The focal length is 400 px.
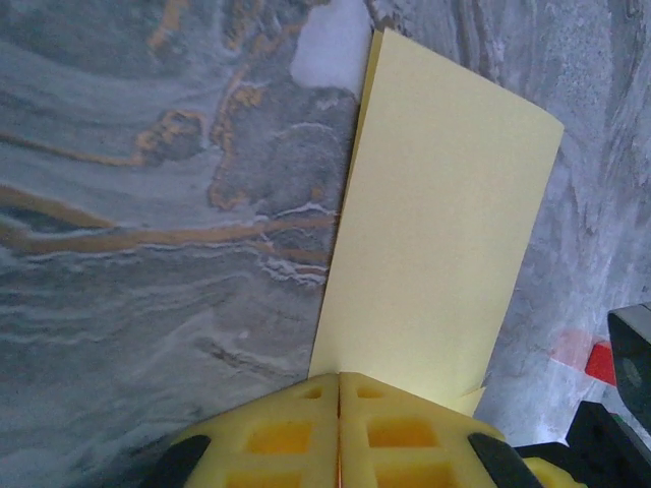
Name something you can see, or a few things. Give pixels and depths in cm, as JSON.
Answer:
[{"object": "folded sheet", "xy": [437, 234], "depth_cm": 10.8}]

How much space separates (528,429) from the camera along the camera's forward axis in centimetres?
26.0

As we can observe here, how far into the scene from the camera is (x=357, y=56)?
0.231 feet

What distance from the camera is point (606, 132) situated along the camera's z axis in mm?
194

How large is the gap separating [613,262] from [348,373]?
31.1 cm

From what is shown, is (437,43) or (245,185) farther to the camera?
(437,43)

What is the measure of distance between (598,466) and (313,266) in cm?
15.3

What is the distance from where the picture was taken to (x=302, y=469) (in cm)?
5.6

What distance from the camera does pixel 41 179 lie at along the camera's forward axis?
0.144 feet

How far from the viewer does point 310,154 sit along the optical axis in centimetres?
6.9

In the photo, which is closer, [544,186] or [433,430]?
[433,430]

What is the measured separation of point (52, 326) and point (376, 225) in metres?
0.061

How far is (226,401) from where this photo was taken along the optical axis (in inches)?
2.83

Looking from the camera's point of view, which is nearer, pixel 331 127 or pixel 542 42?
pixel 331 127

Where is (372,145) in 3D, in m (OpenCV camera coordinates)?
(0.008, -0.020, 0.080)

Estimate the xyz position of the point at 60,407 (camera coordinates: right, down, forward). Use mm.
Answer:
(-36, 21, 52)

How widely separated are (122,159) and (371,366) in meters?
0.078

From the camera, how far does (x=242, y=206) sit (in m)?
0.063
